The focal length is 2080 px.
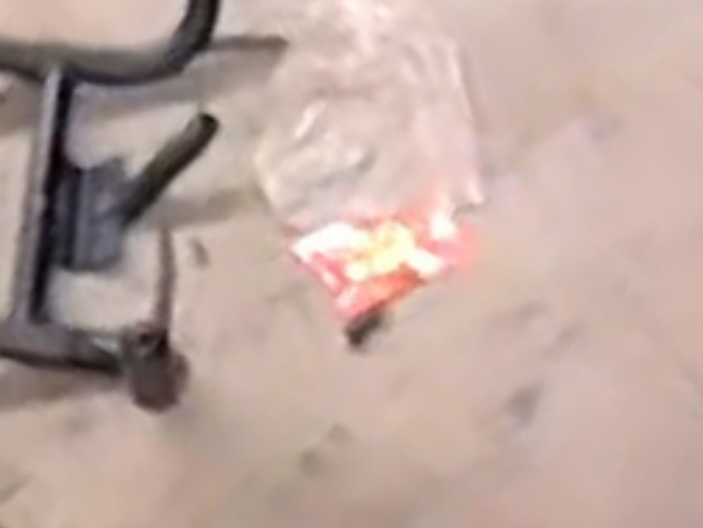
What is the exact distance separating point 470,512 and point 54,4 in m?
0.374

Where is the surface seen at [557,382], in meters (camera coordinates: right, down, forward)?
(0.092, 0.053, 0.933)

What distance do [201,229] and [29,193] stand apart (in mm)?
86

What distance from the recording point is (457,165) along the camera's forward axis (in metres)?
1.017

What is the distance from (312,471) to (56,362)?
5.17 inches

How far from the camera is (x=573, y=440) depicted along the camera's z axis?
3.018ft

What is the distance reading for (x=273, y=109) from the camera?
1.039m

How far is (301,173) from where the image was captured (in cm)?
101.8

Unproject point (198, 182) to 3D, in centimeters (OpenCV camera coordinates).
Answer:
(-7.2, -3.9, 102.1)

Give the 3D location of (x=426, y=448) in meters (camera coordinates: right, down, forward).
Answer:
(0.033, 0.082, 0.926)

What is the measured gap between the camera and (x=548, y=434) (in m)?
0.923

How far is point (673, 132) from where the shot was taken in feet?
3.301

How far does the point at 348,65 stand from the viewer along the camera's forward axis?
1.050 meters

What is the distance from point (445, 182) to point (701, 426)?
0.605 ft

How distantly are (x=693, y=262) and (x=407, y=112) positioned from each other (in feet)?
0.546

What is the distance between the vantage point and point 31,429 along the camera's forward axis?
95.4 cm

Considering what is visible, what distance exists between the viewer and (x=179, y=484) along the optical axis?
0.929 metres

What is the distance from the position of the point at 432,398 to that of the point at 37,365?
0.596ft
